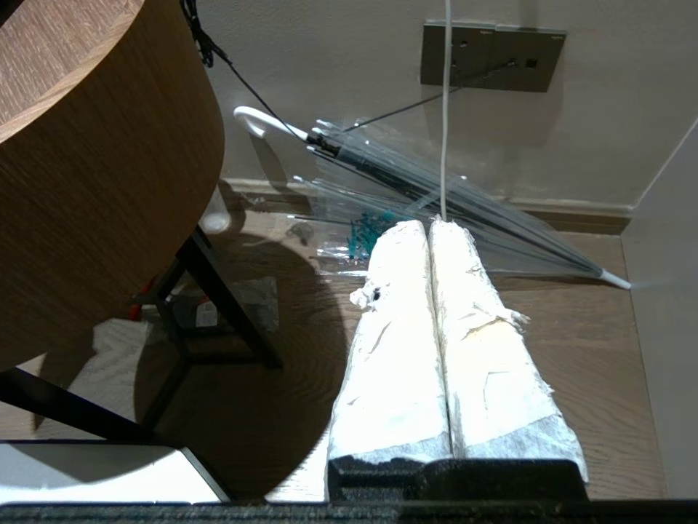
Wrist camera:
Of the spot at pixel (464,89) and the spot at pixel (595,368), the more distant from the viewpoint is the spot at pixel (595,368).
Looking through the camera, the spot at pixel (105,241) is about thirty-two centimetres away.
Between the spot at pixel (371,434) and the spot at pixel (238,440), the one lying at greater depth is the spot at pixel (238,440).
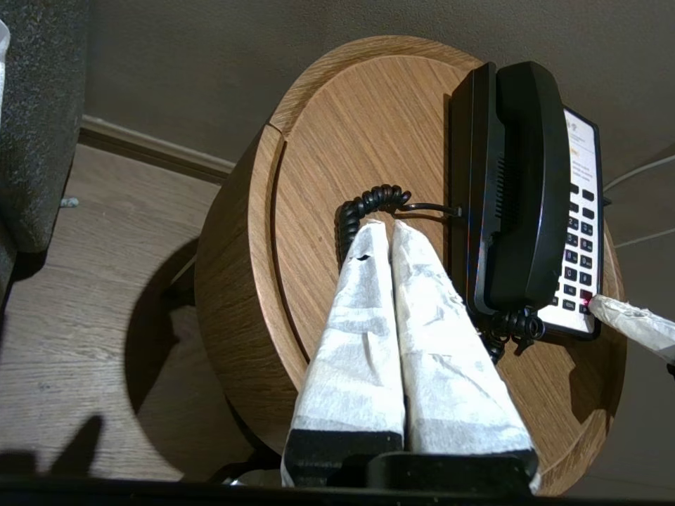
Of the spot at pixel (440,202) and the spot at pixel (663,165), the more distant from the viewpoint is the spot at pixel (663,165).
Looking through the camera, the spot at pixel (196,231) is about ninety-two centimetres away.
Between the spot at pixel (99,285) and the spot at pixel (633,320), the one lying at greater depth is the spot at pixel (99,285).
